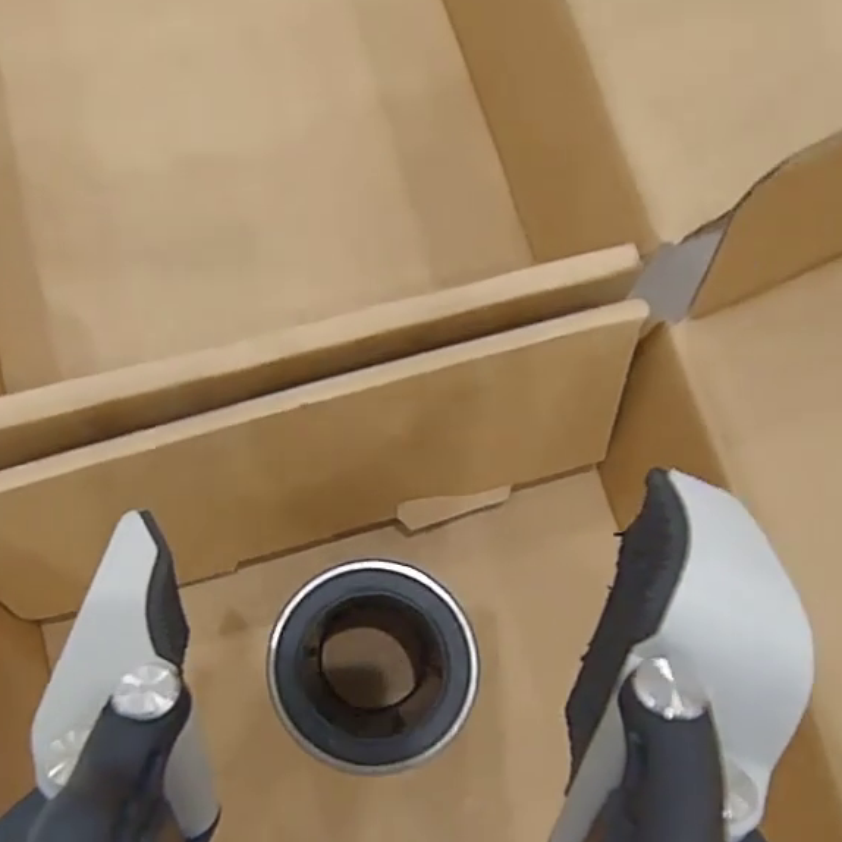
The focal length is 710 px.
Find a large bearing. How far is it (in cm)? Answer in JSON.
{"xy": [398, 605], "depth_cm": 17.5}
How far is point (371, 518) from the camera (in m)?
0.229
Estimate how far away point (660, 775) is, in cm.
7.6
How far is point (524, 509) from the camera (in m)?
0.241
